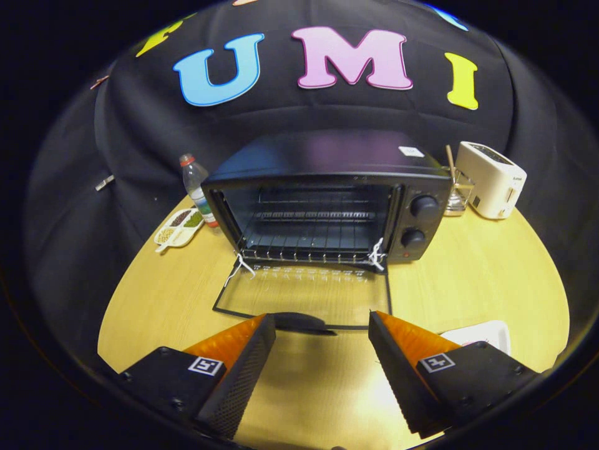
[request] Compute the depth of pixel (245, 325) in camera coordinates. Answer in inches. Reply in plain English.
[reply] From where the picture was taken, pixel (245, 325) is about 4.8 inches away.
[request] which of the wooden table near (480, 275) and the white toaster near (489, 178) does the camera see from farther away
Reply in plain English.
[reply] Of the two, the wooden table near (480, 275) and the white toaster near (489, 178), the farther is the white toaster.
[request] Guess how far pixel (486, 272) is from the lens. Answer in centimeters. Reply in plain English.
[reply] The camera is separated from pixel (486, 272) by 25.4 centimeters.
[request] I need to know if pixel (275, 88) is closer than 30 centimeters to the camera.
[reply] No
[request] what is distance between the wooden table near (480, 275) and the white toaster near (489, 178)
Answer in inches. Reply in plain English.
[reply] The vector from the wooden table near (480, 275) to the white toaster near (489, 178) has a length of 11.1 inches.
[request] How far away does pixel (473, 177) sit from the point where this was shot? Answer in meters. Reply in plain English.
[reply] The estimated depth of pixel (473, 177) from the camera is 0.380 meters.
